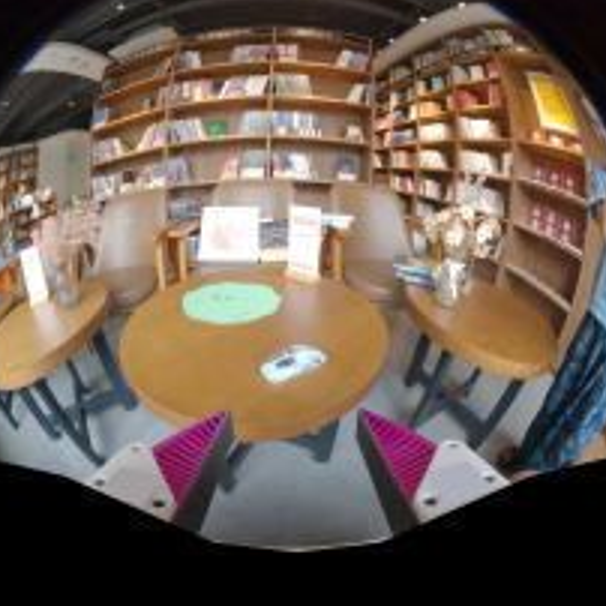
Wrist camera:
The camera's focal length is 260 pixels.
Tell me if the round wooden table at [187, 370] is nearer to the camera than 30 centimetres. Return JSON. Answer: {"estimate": false}
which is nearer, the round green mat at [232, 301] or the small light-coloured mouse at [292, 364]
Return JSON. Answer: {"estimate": "small light-coloured mouse"}
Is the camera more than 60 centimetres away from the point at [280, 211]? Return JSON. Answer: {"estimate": true}
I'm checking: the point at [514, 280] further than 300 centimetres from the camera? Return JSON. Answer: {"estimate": false}
